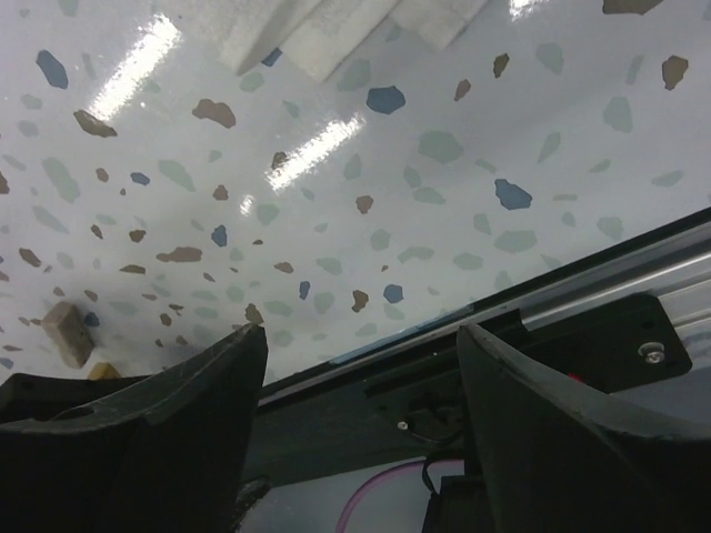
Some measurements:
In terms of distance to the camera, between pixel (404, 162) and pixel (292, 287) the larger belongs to pixel (292, 287).
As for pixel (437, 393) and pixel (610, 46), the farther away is pixel (437, 393).
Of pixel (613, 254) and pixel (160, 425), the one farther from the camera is pixel (613, 254).
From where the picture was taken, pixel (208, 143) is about 20.5 cm away.
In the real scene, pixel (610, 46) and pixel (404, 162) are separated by 8.9 cm, point to point.
